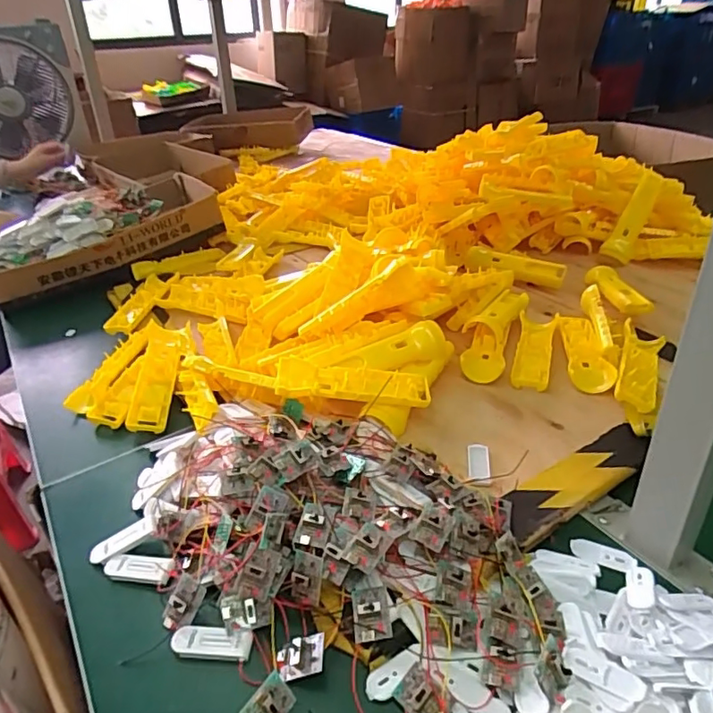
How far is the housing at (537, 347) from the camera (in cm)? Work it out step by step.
Endpoints: (525, 312), (514, 387)
Real size ≈ 9.7 cm
Apparent size = √((525 - 514)² + (387 - 312)²) = 76 px
Focal length ≈ 550 px
Distance from the camera = focal length · real size / apparent size = 550 · 9.7 / 76 = 70.2 cm
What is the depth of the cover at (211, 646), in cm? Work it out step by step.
Endpoints: (169, 641), (252, 647)
Real size ≈ 6.1 cm
Apparent size = √((252 - 169)² + (647 - 641)²) = 83 px
Distance from the camera = focal length · real size / apparent size = 550 · 6.1 / 83 = 40.4 cm
